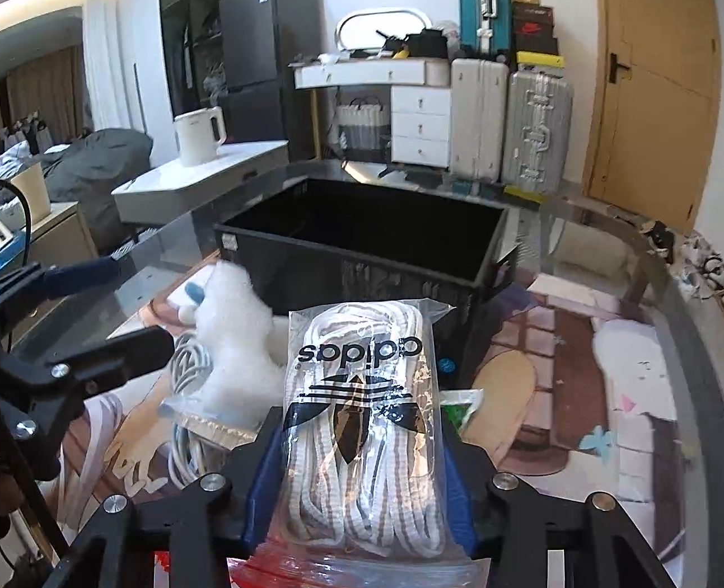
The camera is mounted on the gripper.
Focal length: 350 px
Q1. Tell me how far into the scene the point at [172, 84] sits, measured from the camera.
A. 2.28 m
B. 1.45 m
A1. A.

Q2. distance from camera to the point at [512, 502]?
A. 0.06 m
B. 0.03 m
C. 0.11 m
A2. A.

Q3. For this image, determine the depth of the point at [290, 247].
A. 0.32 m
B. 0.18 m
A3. B.

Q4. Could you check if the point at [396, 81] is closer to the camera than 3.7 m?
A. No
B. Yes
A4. B.

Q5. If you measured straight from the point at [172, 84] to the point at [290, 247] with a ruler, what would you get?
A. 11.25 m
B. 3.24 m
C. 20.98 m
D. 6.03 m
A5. B.

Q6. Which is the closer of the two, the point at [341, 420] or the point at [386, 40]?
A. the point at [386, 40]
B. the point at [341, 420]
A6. B.

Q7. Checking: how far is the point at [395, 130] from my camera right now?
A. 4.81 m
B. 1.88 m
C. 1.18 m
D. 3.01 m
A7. B.

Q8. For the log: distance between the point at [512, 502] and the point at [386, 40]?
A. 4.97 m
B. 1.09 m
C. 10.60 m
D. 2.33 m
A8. D.

